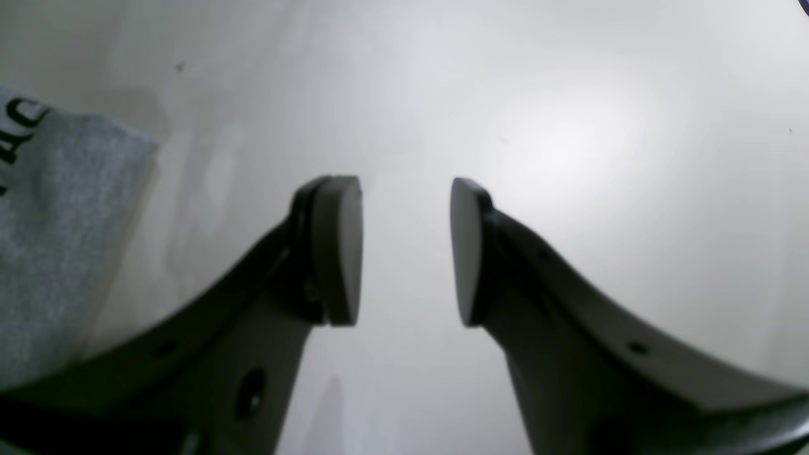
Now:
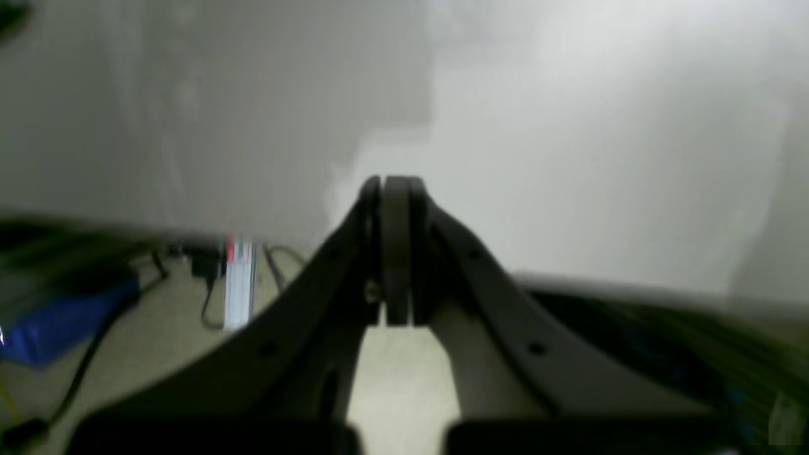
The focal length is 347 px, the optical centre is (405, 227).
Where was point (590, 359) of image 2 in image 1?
on the gripper
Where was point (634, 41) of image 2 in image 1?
hidden
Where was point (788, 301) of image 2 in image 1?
out of view
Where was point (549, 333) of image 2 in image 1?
on the gripper
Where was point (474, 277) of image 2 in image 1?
on the gripper
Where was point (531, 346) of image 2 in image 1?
on the gripper
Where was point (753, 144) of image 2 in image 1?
hidden
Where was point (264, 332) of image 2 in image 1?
on the gripper
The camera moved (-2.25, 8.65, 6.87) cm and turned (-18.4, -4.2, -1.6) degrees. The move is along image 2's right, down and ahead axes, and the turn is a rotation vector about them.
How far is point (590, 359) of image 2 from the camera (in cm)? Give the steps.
Same point in image 1: it moves with the camera, so can't triangulate
Estimated depth ≈ 5.5 cm
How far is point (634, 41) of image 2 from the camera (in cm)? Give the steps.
Same point in image 1: hidden, so can't triangulate
Estimated depth ≈ 18.3 cm
